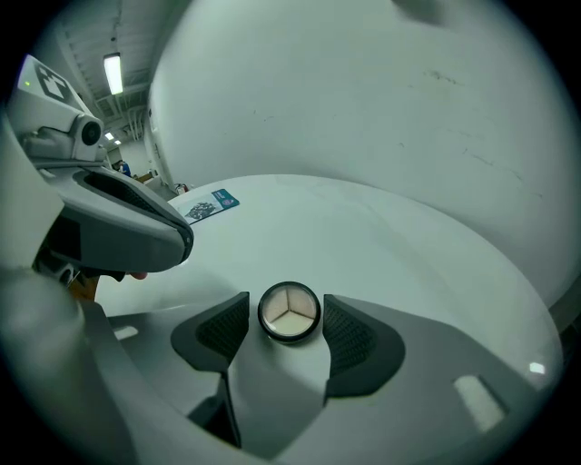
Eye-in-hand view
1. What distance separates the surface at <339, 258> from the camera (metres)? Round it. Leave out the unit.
0.15
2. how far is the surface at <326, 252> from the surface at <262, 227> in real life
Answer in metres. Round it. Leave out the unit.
0.10
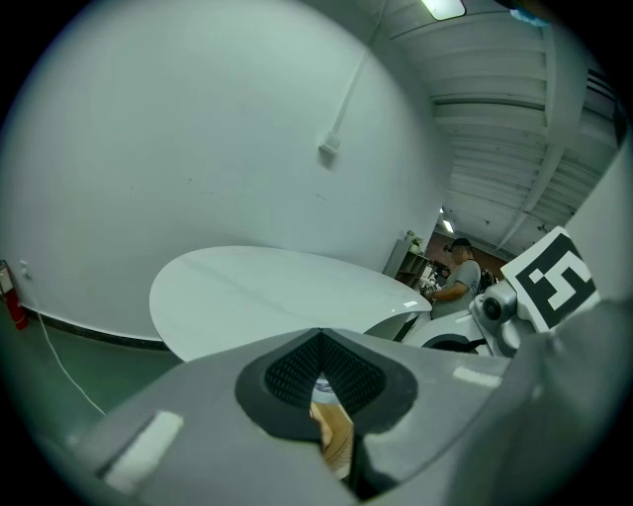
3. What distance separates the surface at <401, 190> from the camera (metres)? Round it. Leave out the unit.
1.02
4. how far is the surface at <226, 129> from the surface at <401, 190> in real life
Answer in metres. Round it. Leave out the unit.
1.17
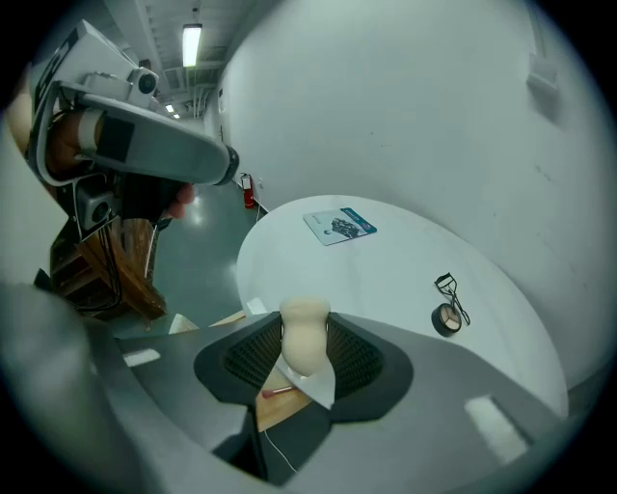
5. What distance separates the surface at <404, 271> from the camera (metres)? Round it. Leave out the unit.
0.23
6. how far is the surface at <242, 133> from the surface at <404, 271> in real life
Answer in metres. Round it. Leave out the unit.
2.14
